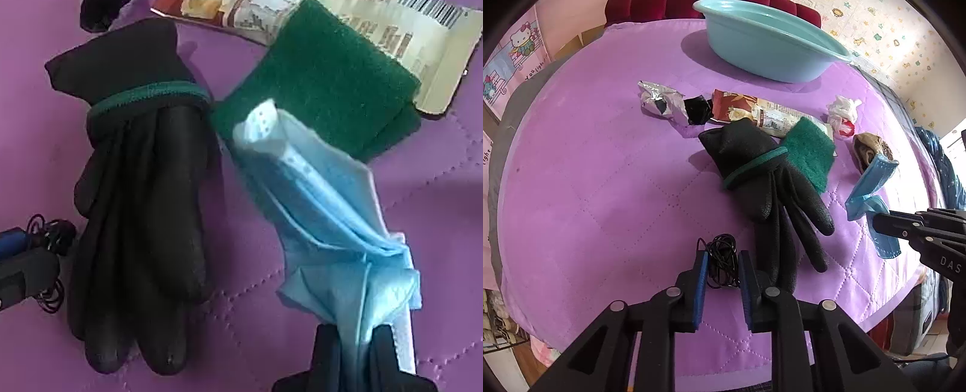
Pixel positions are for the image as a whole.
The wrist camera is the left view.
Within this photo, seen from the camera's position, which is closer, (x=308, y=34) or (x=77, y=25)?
(x=308, y=34)

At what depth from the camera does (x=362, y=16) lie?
0.578 feet

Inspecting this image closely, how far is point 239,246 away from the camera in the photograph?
0.599 ft

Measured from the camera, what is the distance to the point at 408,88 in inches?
6.17

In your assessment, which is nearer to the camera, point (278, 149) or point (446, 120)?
point (278, 149)

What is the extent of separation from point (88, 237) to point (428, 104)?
0.474ft

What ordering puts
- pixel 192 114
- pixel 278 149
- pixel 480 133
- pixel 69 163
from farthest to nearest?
pixel 69 163 > pixel 192 114 > pixel 480 133 > pixel 278 149

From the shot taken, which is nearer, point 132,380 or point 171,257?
point 171,257

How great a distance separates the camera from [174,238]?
6.28 inches

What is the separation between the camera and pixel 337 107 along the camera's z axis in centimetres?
17.1

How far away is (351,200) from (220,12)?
136mm

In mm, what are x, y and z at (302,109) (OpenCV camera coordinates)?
(23, -34, 178)

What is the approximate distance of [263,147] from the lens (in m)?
0.100

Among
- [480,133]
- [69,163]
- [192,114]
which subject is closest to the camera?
[480,133]

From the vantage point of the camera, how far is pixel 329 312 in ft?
0.383

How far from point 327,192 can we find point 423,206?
0.226 ft

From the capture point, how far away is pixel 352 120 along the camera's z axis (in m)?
0.168

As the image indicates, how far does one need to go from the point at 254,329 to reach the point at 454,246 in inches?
3.19

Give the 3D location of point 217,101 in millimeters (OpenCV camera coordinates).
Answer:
(-12, -42, 204)

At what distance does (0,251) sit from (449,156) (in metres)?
0.202

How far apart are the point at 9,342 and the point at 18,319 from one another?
0.052 ft

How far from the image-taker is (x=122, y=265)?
0.173 m

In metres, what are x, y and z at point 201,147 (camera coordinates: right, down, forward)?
(-0.016, -0.019, 0.181)
